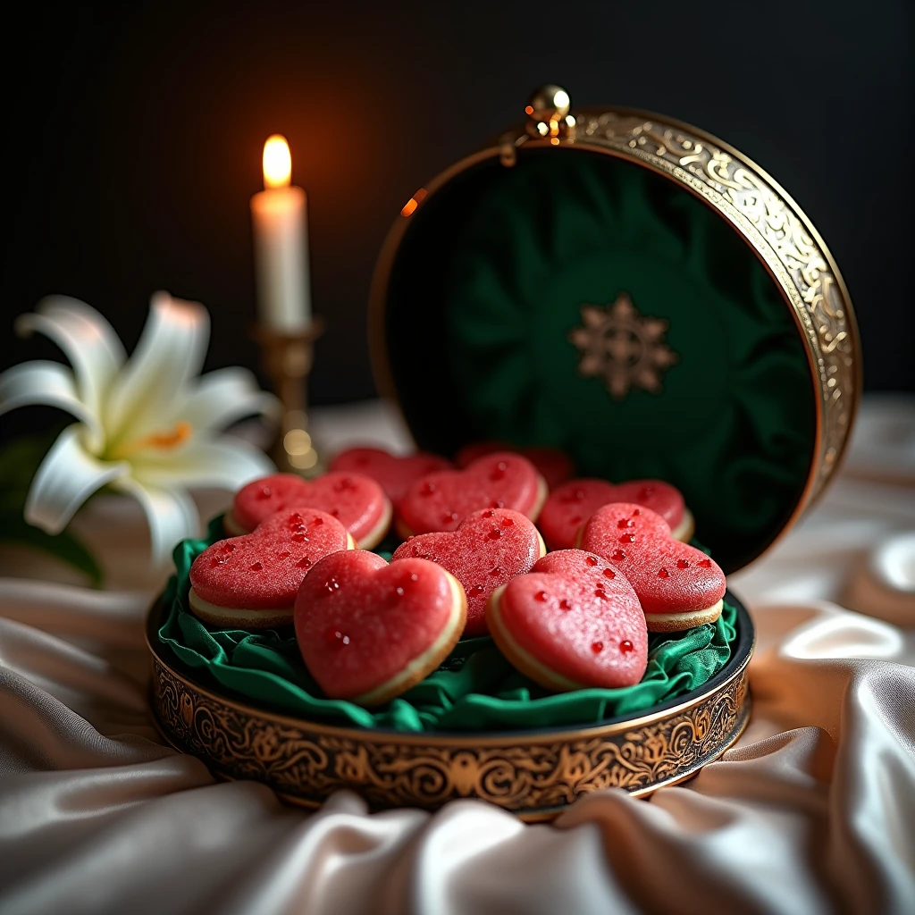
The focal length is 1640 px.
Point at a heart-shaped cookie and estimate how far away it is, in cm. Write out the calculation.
Location: (376, 623)
Edges: (299, 643), (465, 601)
Size in pixels = √((465 − 299)² + (643 − 601)²) = 171 px
Real size ≈ 5.2 cm
Distance from the camera = focal length × real size ÷ size in pixels = 1640 × 5.2 ÷ 171 = 49.9 cm
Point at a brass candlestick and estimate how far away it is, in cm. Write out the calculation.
Location: (291, 394)
Edges: (288, 334), (300, 474)
Size in pixels = √((300 − 288)² + (474 − 334)²) = 141 px
Real size ≈ 6.3 cm
Distance from the camera = focal length × real size ÷ size in pixels = 1640 × 6.3 ÷ 141 = 73.3 cm
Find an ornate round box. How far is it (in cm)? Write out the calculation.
Location: (600, 373)
Edges: (390, 806), (720, 142)
Size in pixels = √((720 − 390)² + (806 − 142)²) = 741 px
Real size ≈ 28.3 cm
Distance from the camera = focal length × real size ÷ size in pixels = 1640 × 28.3 ÷ 741 = 62.6 cm
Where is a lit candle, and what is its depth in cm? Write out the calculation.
Location: (281, 243)
Edges: (274, 134), (286, 331)
Size in pixels = √((286 − 274)² + (331 − 134)²) = 197 px
Real size ≈ 8.6 cm
Distance from the camera = focal length × real size ÷ size in pixels = 1640 × 8.6 ÷ 197 = 71.6 cm
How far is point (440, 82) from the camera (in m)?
0.820
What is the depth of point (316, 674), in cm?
49.5
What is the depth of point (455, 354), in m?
0.697
